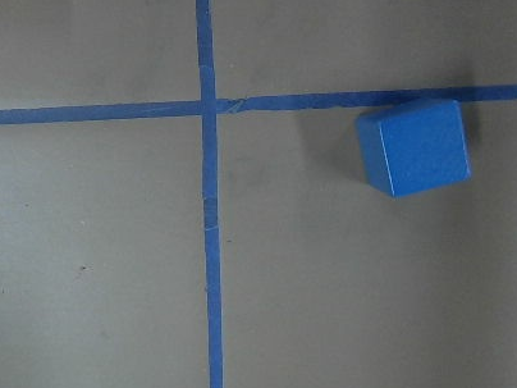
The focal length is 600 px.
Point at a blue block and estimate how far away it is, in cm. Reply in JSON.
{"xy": [412, 142], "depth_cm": 35.4}
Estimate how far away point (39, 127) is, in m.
0.405
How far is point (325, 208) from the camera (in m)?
0.416
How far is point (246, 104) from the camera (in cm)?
40.0
